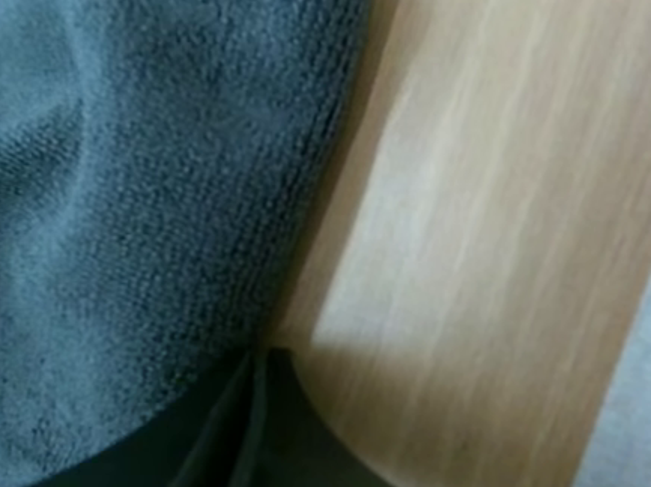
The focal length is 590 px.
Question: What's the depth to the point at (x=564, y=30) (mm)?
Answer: 97 mm

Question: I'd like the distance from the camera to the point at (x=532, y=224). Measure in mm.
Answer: 100 mm

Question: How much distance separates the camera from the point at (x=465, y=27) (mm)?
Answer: 107 mm

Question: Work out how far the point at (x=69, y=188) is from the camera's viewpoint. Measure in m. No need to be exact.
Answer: 0.12 m

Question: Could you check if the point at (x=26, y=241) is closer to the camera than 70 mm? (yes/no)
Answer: no

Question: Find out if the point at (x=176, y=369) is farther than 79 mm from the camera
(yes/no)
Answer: yes

